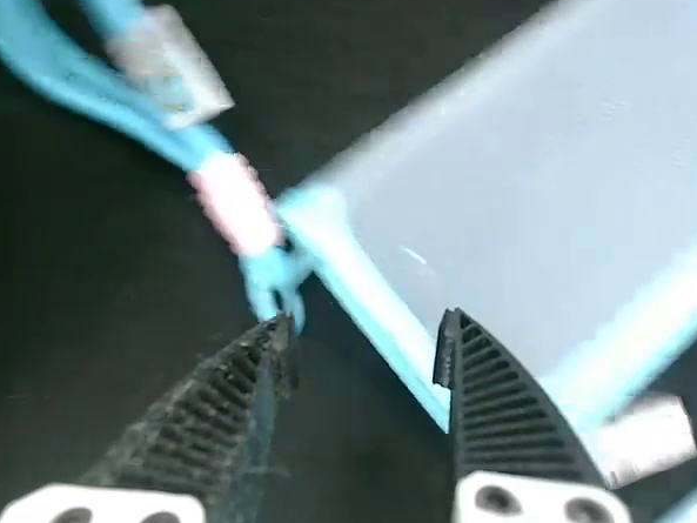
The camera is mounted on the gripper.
From this vantage point, how far off is the surface at (x=314, y=89) in millimetres? Digits only.
196
If I'm looking through this camera, how far away is the strap seen at (x=82, y=86) in millimetres? Digits only.
178
Guess how far the surface at (x=550, y=340) is from the lens. (Unit: millimetres) Digits only.
208
Which one is more in the foreground, the surface at (x=47, y=100) or the surface at (x=521, y=327)?
surface at (x=47, y=100)
